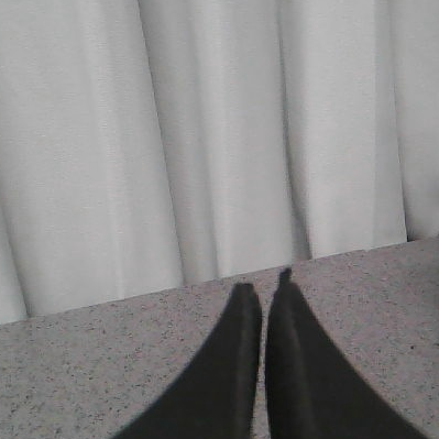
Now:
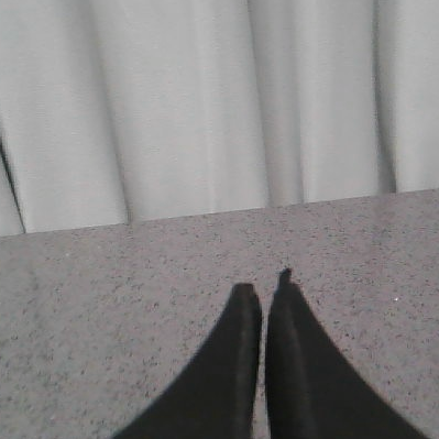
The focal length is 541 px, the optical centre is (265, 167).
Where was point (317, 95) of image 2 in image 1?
[227, 172]
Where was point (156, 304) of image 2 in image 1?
[59, 429]
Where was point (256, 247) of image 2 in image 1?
[169, 340]
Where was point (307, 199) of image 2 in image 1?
[222, 276]
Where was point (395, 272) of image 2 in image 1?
hidden
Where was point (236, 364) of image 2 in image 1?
on the gripper
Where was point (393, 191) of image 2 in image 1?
[307, 259]
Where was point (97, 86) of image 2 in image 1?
out of view
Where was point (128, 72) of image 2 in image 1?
[20, 157]
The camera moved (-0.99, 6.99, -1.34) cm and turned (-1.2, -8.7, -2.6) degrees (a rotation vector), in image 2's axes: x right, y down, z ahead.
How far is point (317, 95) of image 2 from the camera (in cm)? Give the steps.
Same point in image 1: (227, 172)
Lens distortion: small
With the camera's turn undone = (227, 172) rotated by (1.2, 8.7, 2.6) degrees = (309, 161)
Disparity in y = 161 − 95 = 66 px
Pixels from centre = 161 − 167 = -6 px
Depth = (focal length × move down − pixels from centre × move ahead) ÷ disparity = (541 × 6.99 − (-6) × (-1.34)) ÷ 66 = (3781.59 − 8.04) ÷ 66 = 3773.55 ÷ 66 = 57.2 cm
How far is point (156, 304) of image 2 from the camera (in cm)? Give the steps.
Same point in image 1: (59, 429)
Lens distortion: small
With the camera's turn undone = (59, 429) rotated by (1.2, 8.7, 2.6) degrees = (139, 396)
Disparity in y = 396 − 304 = 92 px
Pixels from centre = 396 − 167 = 229 px
Depth = (focal length × move down − pixels from centre × move ahead) ÷ disparity = (541 × 6.99 − 229 × (-1.34)) ÷ 92 = (3781.59 − (-306.86)) ÷ 92 = 4088.45 ÷ 92 = 44.4 cm
